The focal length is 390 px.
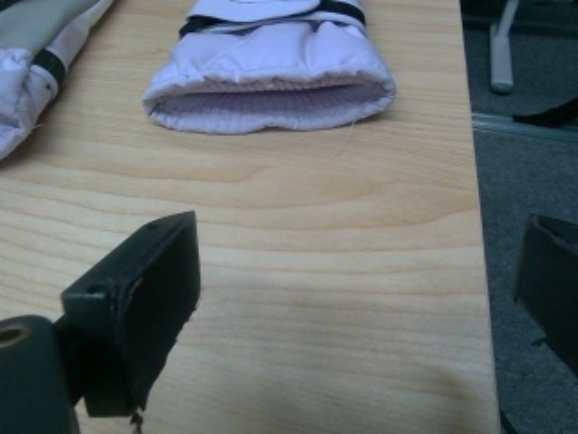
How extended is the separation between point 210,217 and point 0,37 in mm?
163

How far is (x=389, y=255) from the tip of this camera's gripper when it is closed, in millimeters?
35

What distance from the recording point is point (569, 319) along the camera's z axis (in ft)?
0.236

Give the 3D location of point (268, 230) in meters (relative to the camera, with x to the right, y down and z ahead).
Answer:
(-0.008, 0.005, 0.152)

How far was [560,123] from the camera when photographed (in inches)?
44.22

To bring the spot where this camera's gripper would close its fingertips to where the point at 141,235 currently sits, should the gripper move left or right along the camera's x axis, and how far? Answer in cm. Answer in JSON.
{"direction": "left", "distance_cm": 4.7}

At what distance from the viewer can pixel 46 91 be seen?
0.205 meters

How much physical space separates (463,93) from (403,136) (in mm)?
54

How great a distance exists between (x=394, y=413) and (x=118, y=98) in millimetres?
207

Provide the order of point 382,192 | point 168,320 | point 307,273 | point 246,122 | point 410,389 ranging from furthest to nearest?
1. point 246,122
2. point 382,192
3. point 307,273
4. point 410,389
5. point 168,320

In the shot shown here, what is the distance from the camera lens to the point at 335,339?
0.121m

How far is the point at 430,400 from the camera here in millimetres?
107

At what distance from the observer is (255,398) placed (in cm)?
11.1

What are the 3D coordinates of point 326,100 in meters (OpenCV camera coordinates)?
(0.018, -0.056, 0.188)

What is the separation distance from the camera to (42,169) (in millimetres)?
186

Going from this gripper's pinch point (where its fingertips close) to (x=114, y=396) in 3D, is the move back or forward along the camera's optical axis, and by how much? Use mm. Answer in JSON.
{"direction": "back", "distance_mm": 43}

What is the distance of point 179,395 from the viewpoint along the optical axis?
0.114 m

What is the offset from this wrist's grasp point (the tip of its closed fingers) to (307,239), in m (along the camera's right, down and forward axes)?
(-0.010, 0.000, 0.037)

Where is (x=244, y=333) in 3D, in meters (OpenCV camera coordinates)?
(-0.014, 0.037, 0.125)

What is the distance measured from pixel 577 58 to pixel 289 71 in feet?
5.807

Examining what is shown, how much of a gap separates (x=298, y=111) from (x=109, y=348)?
0.473 feet

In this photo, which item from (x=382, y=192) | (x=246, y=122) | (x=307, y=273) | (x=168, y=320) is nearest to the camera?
(x=168, y=320)

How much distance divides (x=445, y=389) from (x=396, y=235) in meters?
0.056

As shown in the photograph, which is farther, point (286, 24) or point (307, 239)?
point (286, 24)

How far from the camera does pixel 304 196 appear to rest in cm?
16.3

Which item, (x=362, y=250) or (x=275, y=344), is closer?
(x=275, y=344)
